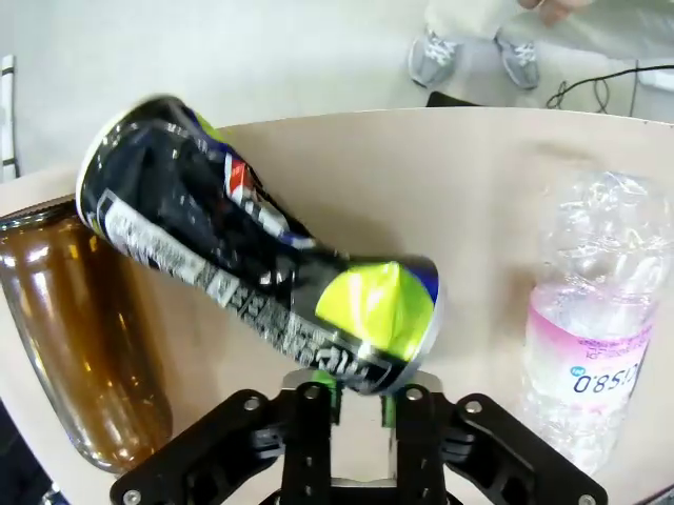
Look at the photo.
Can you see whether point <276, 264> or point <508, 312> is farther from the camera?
It's point <508, 312>.
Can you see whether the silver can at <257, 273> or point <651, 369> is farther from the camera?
It's point <651, 369>.
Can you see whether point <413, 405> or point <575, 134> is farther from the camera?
It's point <575, 134>.
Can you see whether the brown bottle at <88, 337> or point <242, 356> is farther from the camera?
It's point <242, 356>.
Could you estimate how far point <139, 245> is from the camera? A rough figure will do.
10 centimeters.
